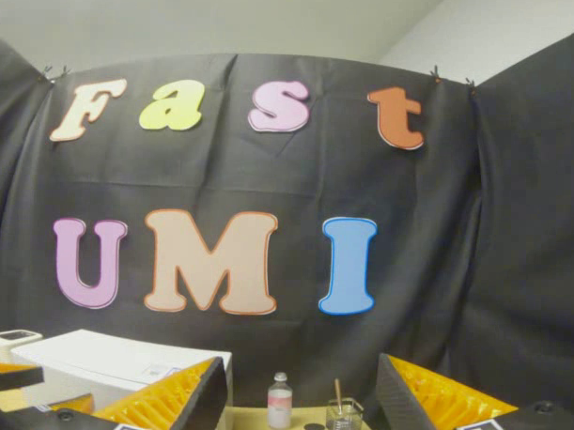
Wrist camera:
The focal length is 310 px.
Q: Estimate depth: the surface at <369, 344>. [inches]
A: 31
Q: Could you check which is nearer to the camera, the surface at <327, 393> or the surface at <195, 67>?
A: surface at <327, 393>
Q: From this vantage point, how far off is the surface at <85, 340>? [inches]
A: 23
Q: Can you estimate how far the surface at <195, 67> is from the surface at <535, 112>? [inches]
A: 47
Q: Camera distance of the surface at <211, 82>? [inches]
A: 39
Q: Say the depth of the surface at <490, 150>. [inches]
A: 33
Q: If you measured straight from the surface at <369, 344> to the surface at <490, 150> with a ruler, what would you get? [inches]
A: 32
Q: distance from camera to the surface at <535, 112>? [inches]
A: 25
